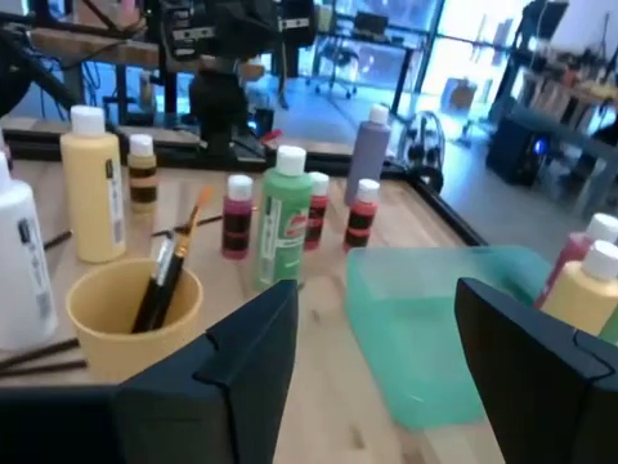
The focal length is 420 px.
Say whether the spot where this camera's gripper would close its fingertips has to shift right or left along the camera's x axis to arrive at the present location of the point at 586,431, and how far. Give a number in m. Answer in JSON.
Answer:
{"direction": "right", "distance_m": 0.020}

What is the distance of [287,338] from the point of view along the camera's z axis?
9.2 centimetres

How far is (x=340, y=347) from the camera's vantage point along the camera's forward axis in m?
0.41

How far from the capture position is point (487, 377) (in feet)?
0.28

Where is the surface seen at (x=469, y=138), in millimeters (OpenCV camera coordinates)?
(1697, -987, 4266)

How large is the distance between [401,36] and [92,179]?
4817 millimetres

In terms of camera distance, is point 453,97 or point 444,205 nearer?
point 444,205

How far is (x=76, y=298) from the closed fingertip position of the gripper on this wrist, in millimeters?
244

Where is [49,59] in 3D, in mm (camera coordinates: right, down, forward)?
(-879, -587, 1491)

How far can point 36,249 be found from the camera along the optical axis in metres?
0.34

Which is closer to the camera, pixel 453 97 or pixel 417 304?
pixel 417 304

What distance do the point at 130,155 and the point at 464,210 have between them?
2.58m

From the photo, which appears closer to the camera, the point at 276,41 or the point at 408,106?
the point at 276,41

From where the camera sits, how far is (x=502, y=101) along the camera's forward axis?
4.15 meters

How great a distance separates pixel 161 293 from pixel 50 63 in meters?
1.55

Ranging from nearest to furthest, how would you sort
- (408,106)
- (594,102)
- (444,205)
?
(444,205) < (594,102) < (408,106)

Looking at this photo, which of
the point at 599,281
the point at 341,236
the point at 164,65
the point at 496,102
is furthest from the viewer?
the point at 496,102

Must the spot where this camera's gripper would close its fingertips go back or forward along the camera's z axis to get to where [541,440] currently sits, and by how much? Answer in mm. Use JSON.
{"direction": "back", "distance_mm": 40}

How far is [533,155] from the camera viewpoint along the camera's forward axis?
3.22 metres

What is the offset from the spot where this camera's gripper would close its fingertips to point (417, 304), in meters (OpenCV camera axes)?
(0.109, 0.069, 0.378)

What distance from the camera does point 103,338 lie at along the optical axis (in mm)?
255

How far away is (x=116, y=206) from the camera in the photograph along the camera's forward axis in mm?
456

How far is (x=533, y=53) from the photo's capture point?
3.62m

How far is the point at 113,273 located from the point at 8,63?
163.3cm

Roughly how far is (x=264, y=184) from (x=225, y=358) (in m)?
0.35

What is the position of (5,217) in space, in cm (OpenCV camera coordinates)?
(-21.0, -1.0, 30.8)

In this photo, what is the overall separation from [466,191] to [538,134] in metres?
0.77
